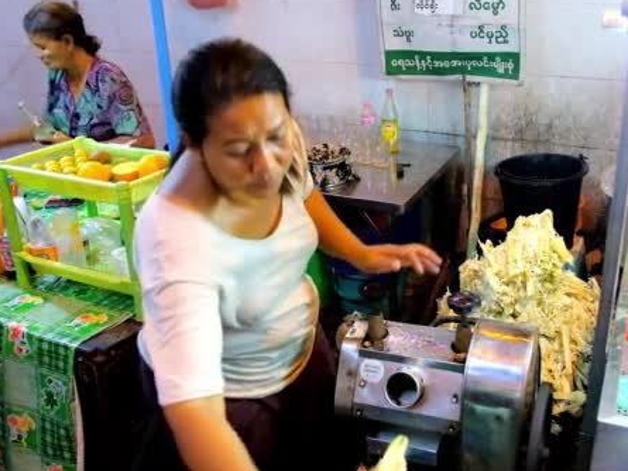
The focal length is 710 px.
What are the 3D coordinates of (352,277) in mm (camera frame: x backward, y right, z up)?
(-2714, 145, -158)

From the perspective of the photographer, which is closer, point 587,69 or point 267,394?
point 267,394

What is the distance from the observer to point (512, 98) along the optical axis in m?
2.83

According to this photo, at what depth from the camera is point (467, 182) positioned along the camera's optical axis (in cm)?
304

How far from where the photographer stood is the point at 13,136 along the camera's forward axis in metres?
3.26

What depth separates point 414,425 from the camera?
145cm

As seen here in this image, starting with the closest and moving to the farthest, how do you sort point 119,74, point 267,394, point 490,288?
1. point 267,394
2. point 490,288
3. point 119,74

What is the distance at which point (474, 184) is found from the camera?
287 centimetres

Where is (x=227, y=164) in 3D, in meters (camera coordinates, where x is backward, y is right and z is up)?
(-1.22, -0.14, 0.12)

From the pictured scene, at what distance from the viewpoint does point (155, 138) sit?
384 centimetres

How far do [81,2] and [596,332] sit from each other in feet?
10.6

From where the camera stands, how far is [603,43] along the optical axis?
2.57m

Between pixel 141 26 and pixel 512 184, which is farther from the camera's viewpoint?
pixel 141 26

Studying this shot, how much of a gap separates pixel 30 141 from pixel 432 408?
9.11ft

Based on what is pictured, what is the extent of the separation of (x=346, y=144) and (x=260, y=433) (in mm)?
1677

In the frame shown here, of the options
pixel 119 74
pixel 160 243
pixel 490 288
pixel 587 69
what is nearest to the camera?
pixel 160 243

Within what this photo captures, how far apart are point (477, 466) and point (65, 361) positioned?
1097 mm

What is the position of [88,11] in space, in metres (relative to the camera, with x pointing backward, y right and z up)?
(-3.69, -1.14, 1.13)

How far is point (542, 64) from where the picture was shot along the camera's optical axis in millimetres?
2718

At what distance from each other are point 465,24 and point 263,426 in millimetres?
1846

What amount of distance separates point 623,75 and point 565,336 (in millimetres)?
1106

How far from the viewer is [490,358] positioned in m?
1.34

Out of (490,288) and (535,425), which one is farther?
(490,288)
